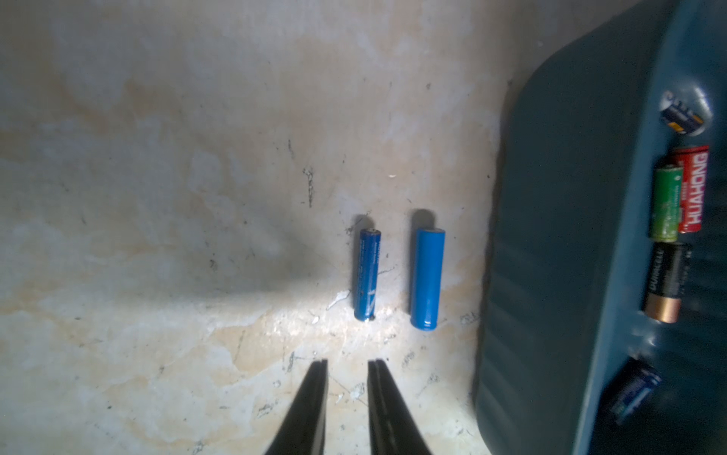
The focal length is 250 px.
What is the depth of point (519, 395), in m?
0.114
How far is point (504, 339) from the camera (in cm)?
12.3
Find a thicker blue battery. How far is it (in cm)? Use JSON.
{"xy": [430, 237], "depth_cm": 12.2}
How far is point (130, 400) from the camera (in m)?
0.119
